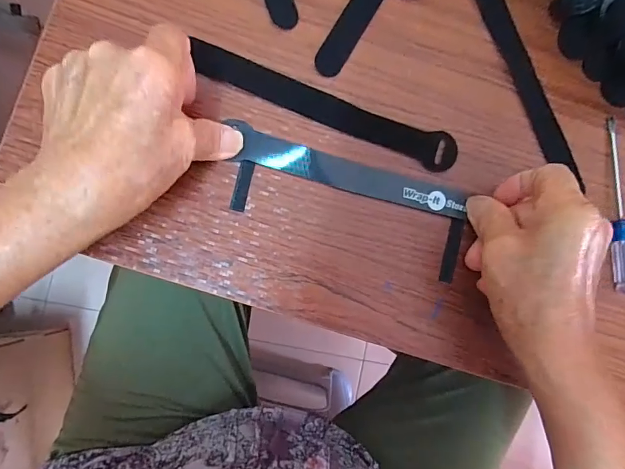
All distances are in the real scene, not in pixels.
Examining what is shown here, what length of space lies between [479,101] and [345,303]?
6.66 inches

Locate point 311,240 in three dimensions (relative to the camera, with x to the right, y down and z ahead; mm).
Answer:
(0, 5, 279)

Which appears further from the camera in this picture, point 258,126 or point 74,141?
point 258,126

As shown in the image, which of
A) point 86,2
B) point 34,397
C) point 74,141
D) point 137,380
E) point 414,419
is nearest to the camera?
point 74,141

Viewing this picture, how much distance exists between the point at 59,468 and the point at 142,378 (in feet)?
0.319

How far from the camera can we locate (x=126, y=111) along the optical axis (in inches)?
7.75

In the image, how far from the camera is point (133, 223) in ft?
0.871

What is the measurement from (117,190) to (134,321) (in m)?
0.195

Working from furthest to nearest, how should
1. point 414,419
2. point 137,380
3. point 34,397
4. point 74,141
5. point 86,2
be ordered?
point 34,397
point 414,419
point 137,380
point 86,2
point 74,141

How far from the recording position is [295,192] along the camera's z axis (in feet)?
0.927

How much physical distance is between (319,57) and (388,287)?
0.538ft

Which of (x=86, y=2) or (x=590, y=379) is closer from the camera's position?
(x=590, y=379)

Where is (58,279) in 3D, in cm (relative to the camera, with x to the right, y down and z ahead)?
(-47.0, 8.5, 76.1)

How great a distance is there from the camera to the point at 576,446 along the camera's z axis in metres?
0.216

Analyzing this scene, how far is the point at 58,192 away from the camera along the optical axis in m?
0.188

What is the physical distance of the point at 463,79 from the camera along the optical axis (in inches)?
11.68

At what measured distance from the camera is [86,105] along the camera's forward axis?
0.200 metres

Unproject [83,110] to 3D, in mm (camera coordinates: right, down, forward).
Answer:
(-108, -58, 200)

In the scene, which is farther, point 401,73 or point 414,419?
point 414,419

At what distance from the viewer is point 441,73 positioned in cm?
29.8

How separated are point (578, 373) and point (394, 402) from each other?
239 mm

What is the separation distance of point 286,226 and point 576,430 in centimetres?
20.3

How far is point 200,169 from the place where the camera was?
0.277m
